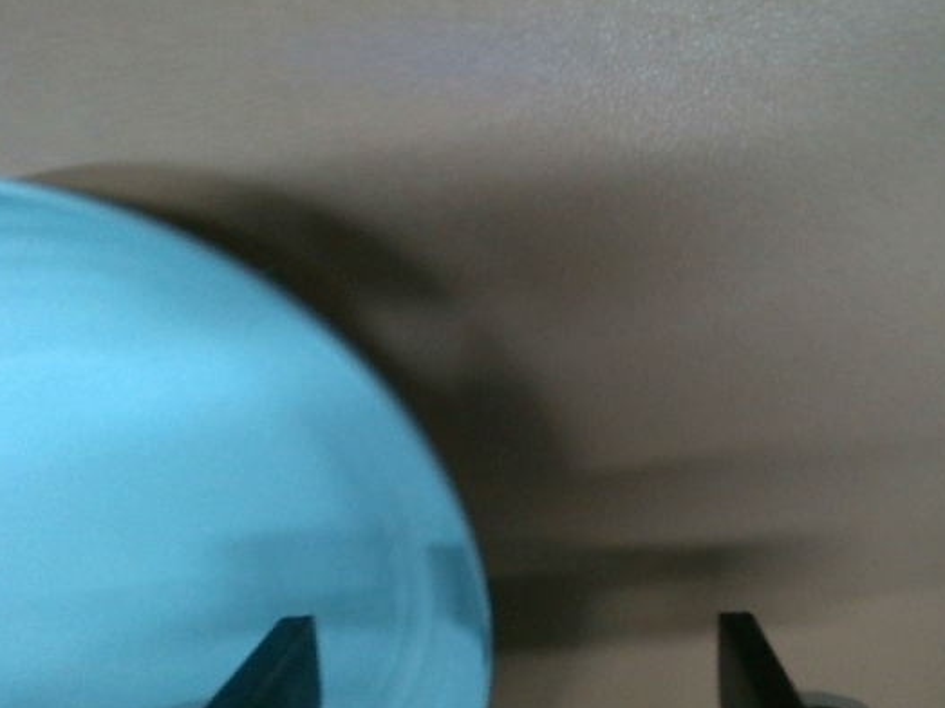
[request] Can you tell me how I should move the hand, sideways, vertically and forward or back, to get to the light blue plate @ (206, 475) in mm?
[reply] 77 mm left, 33 mm up, 10 mm forward
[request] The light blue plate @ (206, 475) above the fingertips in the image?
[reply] yes
